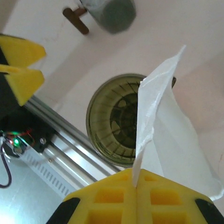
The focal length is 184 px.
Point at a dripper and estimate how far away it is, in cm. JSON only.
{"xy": [112, 119], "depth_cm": 24.2}
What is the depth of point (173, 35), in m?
0.366
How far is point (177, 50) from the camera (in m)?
0.361
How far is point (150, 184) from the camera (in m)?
0.072
